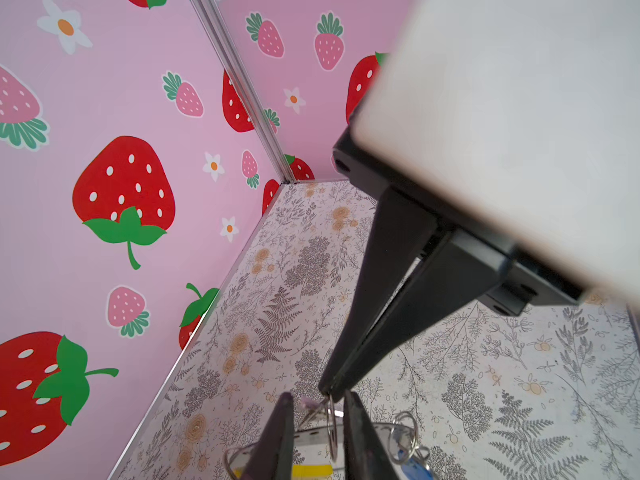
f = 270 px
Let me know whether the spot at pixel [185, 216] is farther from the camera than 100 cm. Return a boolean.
False
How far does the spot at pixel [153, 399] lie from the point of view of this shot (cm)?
~54 cm.
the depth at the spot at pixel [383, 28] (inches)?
~21 in.
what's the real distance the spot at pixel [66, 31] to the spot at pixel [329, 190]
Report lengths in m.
~0.56 m.
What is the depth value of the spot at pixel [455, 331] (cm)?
~41 cm.
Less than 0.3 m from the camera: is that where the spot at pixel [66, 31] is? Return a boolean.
False
